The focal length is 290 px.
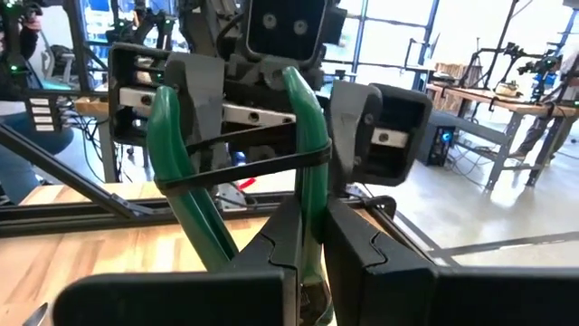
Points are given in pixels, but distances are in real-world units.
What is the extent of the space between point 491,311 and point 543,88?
11.663ft

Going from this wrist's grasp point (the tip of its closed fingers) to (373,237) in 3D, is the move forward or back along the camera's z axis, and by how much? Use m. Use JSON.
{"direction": "back", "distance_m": 0.035}

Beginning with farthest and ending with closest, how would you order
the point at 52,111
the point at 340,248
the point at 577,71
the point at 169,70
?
the point at 577,71 → the point at 52,111 → the point at 169,70 → the point at 340,248

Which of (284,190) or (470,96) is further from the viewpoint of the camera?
(470,96)

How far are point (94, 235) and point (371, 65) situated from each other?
4.794 m

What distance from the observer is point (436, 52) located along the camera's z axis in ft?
13.399

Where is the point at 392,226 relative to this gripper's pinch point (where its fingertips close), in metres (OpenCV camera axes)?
(0.208, 0.118, 0.503)

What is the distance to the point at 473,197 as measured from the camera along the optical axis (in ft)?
8.582

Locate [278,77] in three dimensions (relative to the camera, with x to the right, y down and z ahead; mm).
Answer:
(-5, -49, 171)

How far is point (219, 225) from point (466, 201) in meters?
2.938

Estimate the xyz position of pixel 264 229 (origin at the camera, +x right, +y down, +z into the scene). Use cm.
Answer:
(-0.6, 1.8, 7.9)

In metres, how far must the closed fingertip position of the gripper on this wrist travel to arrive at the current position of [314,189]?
0.018

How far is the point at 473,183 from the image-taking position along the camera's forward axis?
2.906m

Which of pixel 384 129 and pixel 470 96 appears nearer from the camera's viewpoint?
pixel 384 129

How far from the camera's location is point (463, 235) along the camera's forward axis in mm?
2065

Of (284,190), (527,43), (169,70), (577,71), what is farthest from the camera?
(527,43)

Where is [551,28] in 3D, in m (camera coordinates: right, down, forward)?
(2.710, -1.361, 2.995)

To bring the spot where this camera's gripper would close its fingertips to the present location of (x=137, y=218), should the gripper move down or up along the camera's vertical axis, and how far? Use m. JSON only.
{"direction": "down", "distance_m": 0.088}

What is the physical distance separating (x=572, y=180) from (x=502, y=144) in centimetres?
129.1

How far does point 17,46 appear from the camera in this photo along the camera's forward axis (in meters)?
1.399

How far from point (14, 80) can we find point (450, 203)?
2.994m

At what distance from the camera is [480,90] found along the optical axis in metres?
3.195

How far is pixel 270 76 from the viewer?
170 mm

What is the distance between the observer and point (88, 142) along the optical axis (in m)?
1.689

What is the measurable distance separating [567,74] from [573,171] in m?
1.514

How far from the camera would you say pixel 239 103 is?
0.556 feet

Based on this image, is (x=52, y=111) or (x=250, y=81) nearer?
(x=250, y=81)
